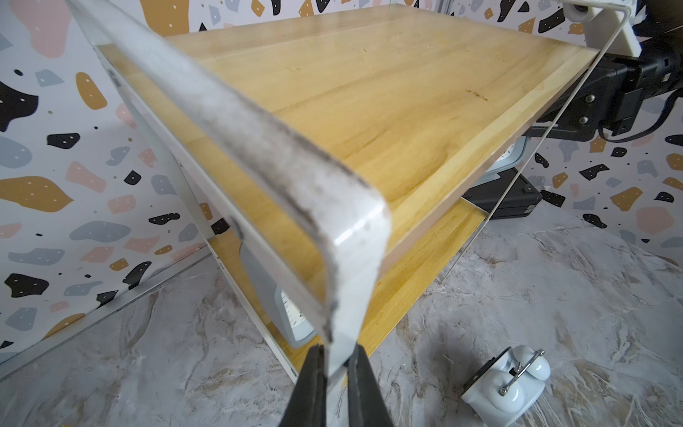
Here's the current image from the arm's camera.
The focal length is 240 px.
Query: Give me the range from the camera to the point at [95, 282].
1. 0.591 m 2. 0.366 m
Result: 2
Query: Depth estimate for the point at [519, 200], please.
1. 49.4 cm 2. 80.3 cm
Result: 1
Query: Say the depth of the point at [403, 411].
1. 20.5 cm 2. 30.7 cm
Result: 2
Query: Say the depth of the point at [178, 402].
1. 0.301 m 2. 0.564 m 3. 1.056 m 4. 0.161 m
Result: 1
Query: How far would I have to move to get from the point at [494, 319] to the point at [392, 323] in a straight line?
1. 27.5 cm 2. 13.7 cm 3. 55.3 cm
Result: 1
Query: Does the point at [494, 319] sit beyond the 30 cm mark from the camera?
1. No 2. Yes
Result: 2
